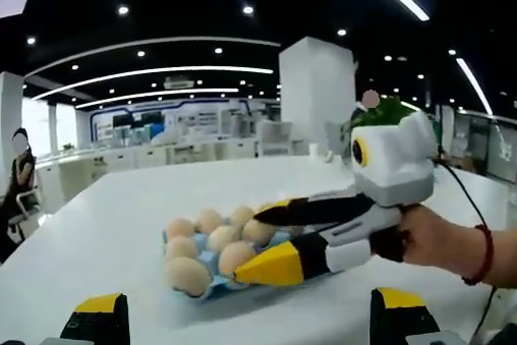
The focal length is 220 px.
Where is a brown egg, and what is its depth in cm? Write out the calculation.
Location: (211, 220)
Opposite edges: (196, 229), (218, 214)
Apparent size = √((218 − 196)² + (229 − 214)²) = 27 px
True size ≈ 3.8 cm
Depth = focal length × true size ÷ apparent size = 220 × 3.8 ÷ 27 = 31.0 cm
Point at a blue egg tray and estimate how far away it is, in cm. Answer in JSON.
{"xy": [220, 281], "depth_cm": 19.5}
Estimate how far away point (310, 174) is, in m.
0.802
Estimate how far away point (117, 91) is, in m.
5.247
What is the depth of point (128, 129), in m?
5.113
